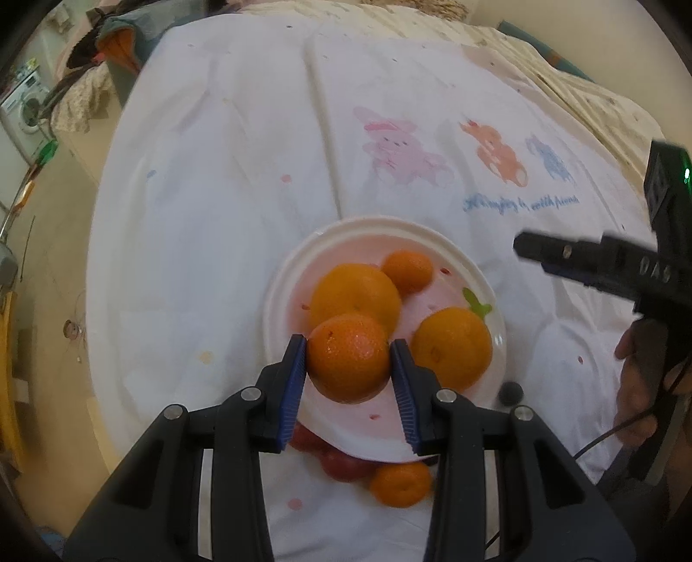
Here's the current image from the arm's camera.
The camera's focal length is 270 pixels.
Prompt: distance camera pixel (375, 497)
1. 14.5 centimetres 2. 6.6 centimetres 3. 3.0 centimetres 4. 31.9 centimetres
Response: 1. 14.5 centimetres

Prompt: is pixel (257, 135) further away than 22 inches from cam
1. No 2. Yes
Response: 1. No

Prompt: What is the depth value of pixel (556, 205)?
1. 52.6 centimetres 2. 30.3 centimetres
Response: 2. 30.3 centimetres

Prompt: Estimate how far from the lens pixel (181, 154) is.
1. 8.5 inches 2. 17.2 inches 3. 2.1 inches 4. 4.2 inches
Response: 1. 8.5 inches

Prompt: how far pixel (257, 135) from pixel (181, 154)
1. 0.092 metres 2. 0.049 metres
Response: 1. 0.092 metres

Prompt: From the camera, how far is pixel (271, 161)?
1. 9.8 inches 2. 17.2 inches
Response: 1. 9.8 inches

